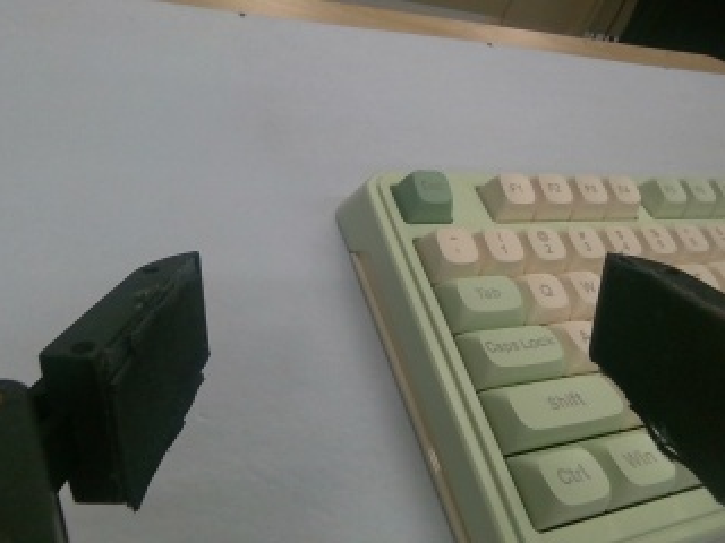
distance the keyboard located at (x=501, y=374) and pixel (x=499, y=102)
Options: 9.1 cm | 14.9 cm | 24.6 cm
24.6 cm
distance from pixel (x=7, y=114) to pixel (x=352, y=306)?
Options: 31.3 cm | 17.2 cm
17.2 cm
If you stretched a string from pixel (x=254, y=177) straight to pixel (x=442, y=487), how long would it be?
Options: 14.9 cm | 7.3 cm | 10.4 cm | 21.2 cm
14.9 cm
